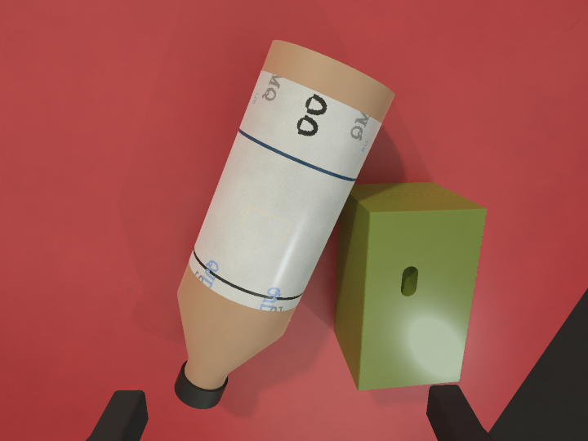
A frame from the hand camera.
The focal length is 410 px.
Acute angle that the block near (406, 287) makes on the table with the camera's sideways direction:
90°
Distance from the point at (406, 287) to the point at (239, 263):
96 millimetres
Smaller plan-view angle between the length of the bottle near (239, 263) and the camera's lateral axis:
67°
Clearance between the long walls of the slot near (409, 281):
9 millimetres
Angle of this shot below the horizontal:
70°
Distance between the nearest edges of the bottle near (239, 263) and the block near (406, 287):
6 millimetres
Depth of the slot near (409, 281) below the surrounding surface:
9 millimetres
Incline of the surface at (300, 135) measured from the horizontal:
14°
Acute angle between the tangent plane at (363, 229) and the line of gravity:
0°
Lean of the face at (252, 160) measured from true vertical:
46°
